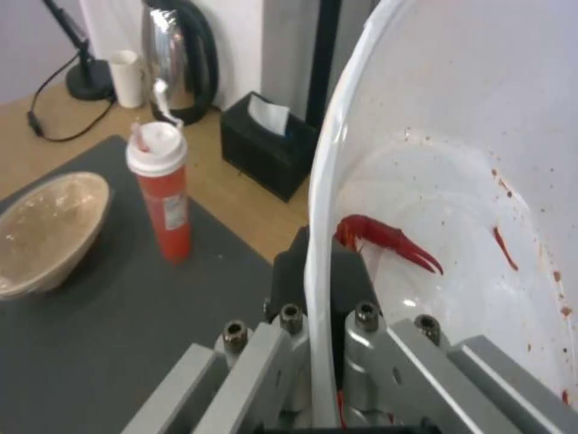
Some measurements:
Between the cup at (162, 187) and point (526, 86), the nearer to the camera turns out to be point (526, 86).
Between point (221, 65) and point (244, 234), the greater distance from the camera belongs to point (221, 65).
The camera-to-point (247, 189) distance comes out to 69.8 centimeters.
